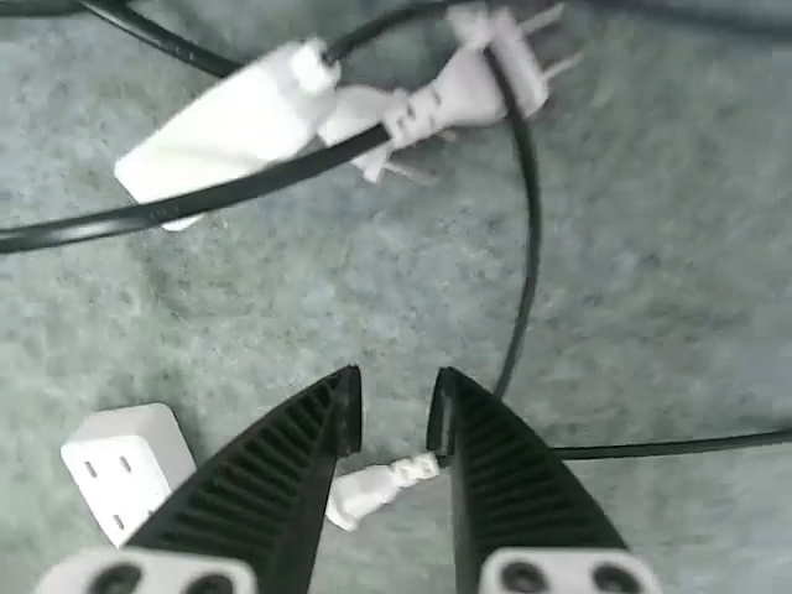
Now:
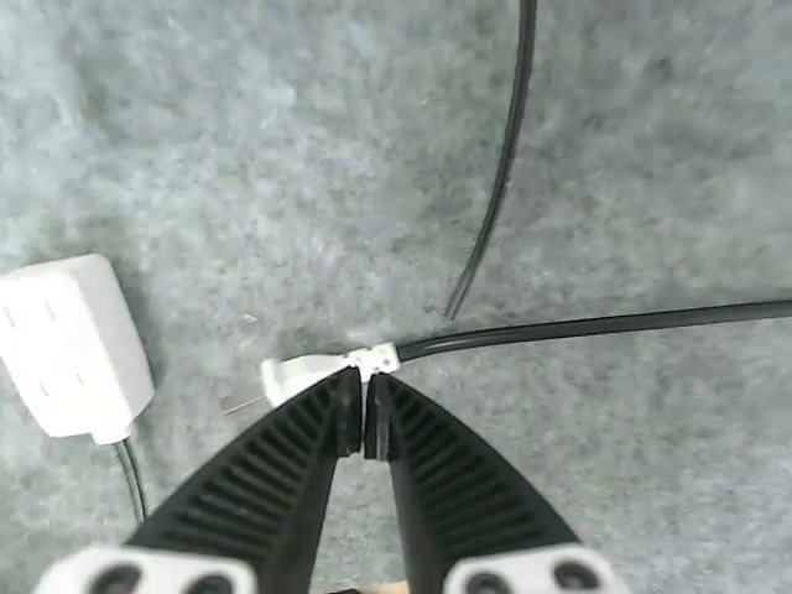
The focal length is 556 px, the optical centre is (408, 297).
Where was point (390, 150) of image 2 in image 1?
[415, 320]
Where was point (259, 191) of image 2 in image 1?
[301, 352]
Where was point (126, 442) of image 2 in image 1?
hidden
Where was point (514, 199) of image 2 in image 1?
[524, 359]
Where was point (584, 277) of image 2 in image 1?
[587, 419]
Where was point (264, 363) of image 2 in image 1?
hidden
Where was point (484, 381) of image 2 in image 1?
hidden
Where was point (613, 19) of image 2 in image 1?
[611, 219]
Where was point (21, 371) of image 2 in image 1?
[99, 509]
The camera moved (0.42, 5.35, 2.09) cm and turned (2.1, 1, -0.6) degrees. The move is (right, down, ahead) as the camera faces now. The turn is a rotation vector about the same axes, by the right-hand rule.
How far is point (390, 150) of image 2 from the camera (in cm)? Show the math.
Same point in image 1: (415, 320)
Lens distortion: small
With the camera's turn undone = (415, 320) rotated by (-2.1, -1, 0.6) degrees = (405, 340)
Disparity in y = 340 − 150 = 190 px
Pixels from centre = 340 − 297 = 43 px
Depth = (focal length × move down − pixels from centre × move ahead) / disparity = (556 × 5.35 − 43 × 2.09) / 190 = (2974.6 − 89.87) / 190 = 2884.73 / 190 = 15.2 cm
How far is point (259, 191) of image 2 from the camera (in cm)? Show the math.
Same point in image 1: (301, 352)
Lens distortion: small
With the camera's turn undone = (301, 352) rotated by (-2.1, -1, 0.6) degrees = (290, 372)
Disparity in y = 372 − 191 = 181 px
Pixels from centre = 372 − 297 = 75 px
Depth = (focal length × move down − pixels from centre × move ahead) / disparity = (556 × 5.35 − 75 × 2.09) / 181 = (2974.6 − 156.75) / 181 = 2817.85 / 181 = 15.6 cm
